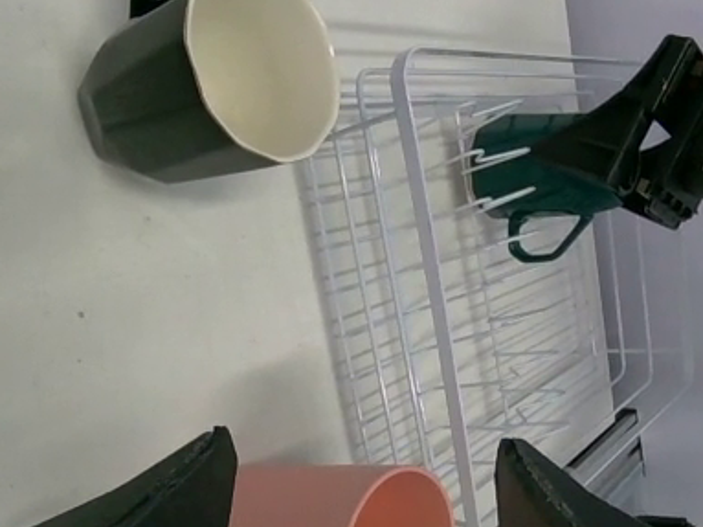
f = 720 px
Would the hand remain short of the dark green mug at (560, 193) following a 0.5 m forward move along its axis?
No.
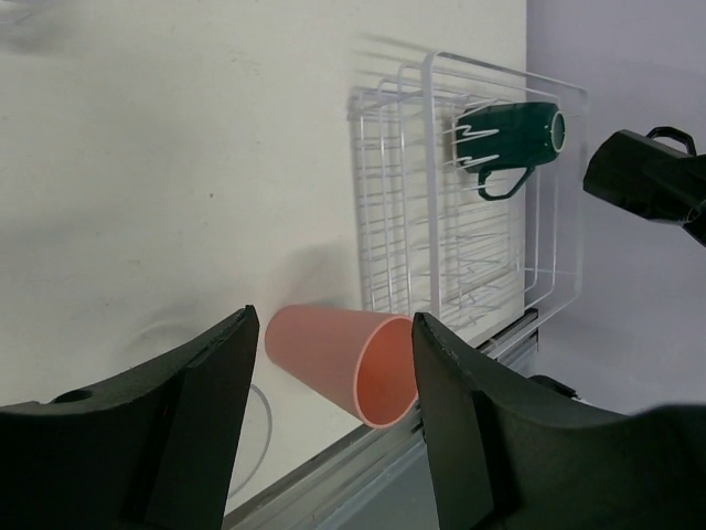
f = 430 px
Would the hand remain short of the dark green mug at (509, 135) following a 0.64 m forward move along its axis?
No.
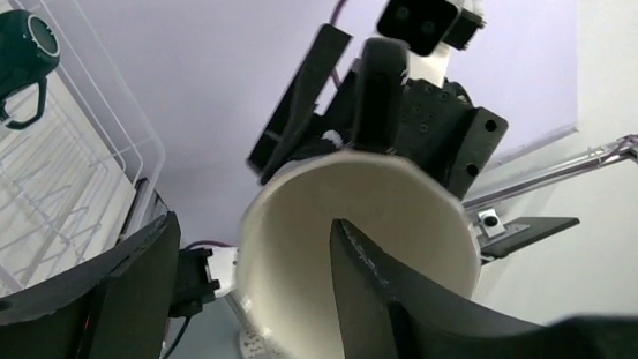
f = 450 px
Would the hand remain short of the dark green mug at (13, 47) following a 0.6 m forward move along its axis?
No.
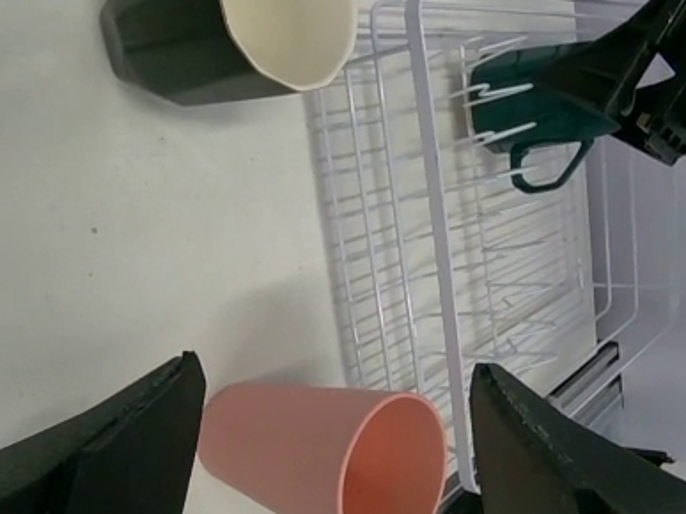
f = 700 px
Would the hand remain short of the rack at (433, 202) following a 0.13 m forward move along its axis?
Yes.
